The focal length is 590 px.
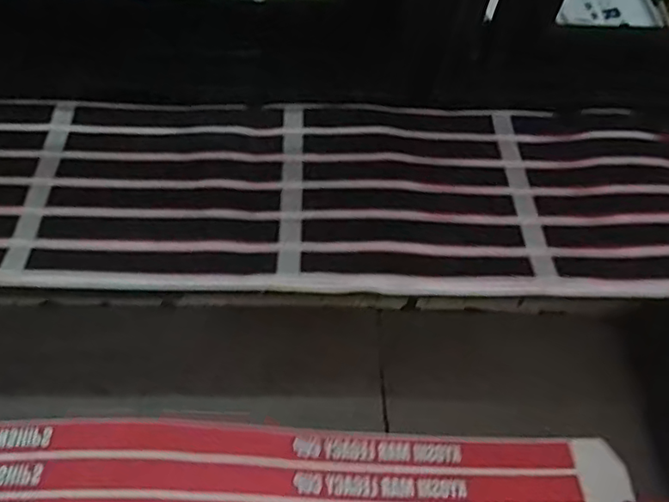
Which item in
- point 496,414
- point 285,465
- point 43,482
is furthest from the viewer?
point 496,414

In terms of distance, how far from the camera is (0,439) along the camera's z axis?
20.85 inches

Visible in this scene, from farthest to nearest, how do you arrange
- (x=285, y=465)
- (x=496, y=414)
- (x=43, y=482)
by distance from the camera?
(x=496, y=414), (x=285, y=465), (x=43, y=482)

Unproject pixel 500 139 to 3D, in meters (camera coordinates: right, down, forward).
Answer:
(0.163, -0.109, 0.600)

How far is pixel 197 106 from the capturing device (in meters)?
0.604

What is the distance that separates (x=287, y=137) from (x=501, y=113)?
0.730 ft

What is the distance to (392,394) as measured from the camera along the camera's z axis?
28.79 inches

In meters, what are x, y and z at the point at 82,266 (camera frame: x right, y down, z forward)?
(-0.213, 0.013, 0.486)

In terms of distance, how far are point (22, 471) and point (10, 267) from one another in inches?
7.47

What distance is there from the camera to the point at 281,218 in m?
0.520

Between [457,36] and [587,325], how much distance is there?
463 mm

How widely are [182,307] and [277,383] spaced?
0.158 meters

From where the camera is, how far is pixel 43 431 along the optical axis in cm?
53.3

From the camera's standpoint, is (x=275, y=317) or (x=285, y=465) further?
(x=275, y=317)

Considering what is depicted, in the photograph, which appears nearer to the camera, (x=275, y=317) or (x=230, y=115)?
(x=230, y=115)

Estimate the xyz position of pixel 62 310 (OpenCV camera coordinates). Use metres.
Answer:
(-0.354, 0.078, 0.744)

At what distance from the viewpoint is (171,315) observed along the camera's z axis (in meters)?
0.753

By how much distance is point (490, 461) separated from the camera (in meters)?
0.616

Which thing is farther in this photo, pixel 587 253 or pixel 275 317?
pixel 275 317

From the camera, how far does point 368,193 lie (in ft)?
1.817

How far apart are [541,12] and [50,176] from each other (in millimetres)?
468

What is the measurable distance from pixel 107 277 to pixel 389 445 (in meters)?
0.328

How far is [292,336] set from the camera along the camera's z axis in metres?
0.768
